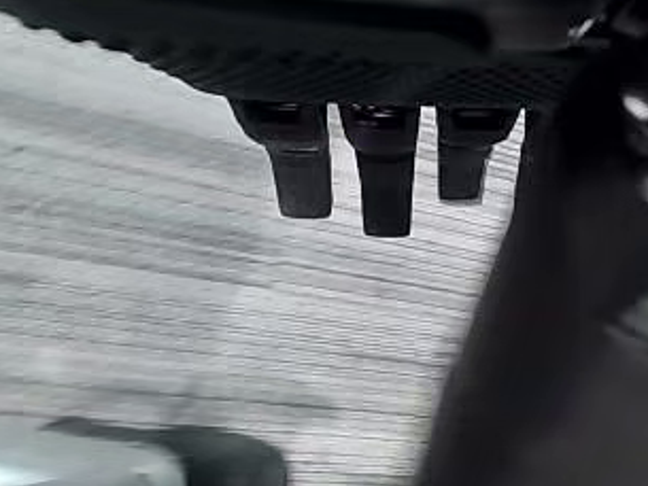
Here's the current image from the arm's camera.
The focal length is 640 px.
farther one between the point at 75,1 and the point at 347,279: The point at 347,279.
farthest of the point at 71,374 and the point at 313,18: The point at 71,374.
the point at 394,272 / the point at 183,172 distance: 19.1 cm.
